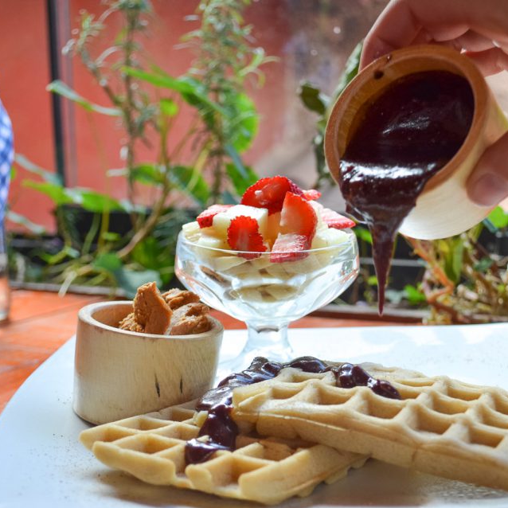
the waffle at [424, 426] camera range	0.38 metres
the wooden pouring cup at [450, 178] distance from lens	0.39 metres
the surface at [444, 111] camera range	0.42 metres
depth of the sliced strawberry at [270, 193]	0.49 metres
the surface at [113, 452] depth value	0.36 metres
the surface at [232, 266] camera distance	0.47 metres
